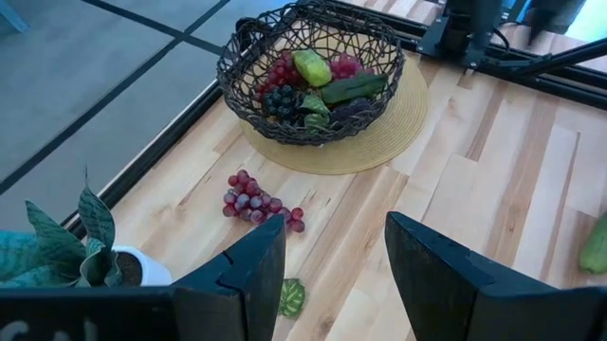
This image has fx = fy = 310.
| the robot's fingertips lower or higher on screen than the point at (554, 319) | Higher |
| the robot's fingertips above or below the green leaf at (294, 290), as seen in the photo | Above |
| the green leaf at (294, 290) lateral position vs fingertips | Left 1.1 inches |
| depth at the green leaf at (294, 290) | 16.2 inches |
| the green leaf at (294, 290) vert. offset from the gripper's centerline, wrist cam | Down 9.2 inches |
